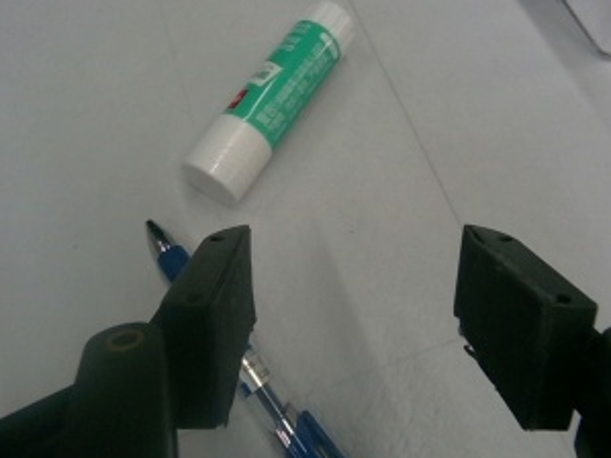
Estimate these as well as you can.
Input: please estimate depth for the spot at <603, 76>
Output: 0.209 m
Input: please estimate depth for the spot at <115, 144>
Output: 0.193 m
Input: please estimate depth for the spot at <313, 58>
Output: 0.182 m
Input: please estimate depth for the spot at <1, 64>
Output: 0.207 m
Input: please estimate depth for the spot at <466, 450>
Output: 0.153 m
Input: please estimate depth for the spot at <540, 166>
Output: 0.191 m
